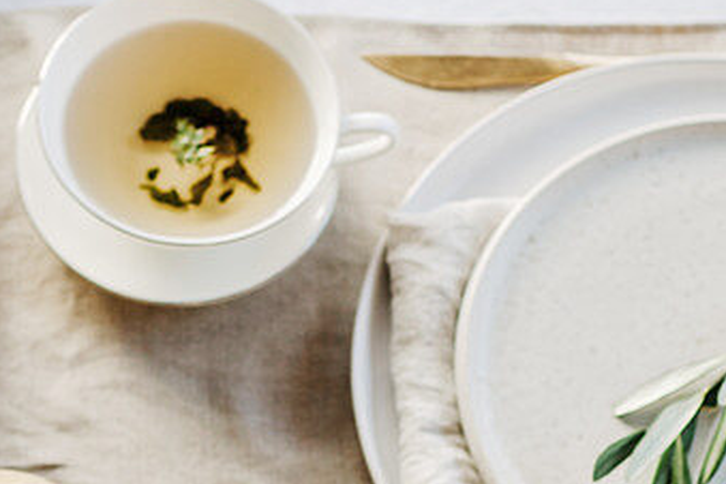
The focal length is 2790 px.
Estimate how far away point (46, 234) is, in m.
1.166
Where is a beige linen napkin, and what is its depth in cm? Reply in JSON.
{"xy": [435, 386], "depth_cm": 114.0}
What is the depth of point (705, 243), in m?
1.145
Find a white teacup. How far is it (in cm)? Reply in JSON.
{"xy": [223, 73], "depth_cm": 116.1}
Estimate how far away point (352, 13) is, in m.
1.219
